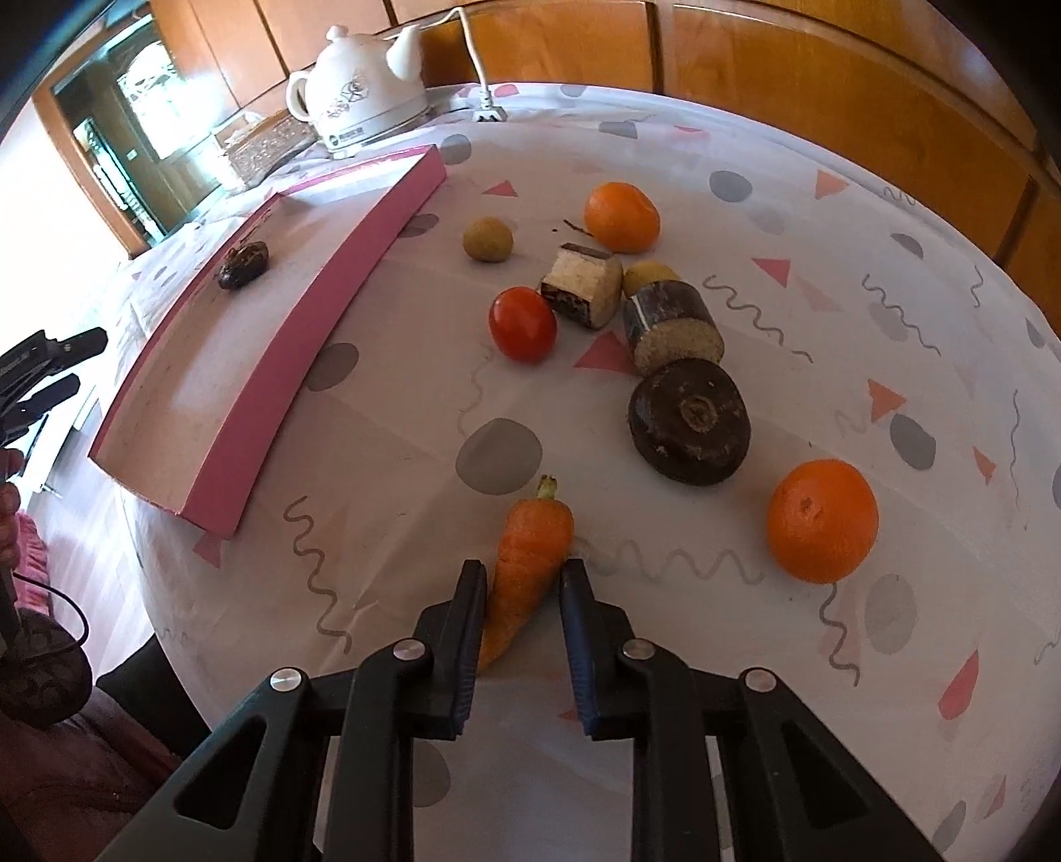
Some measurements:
Input: After releasing the dark round fruit at x=687, y=417, which way in the camera image should the wrist move to get to the small yellow-green fruit at x=488, y=237, right or left?
Output: left
Input: In the camera image, is it false that the dark round fruit at x=687, y=417 isn't on the tomato at x=521, y=318's right?
Output: yes
Input: If something moved straight from the lens to each object at the same pace, which trip, to the dark round fruit at x=687, y=417 or the small yellow-green fruit at x=488, y=237, would be slower?
Output: the small yellow-green fruit
Input: Zoomed in at the bottom of this image and scrolling up, which of the tomato at x=521, y=318 or the carrot at x=539, y=528 comes into view first?
Output: the carrot
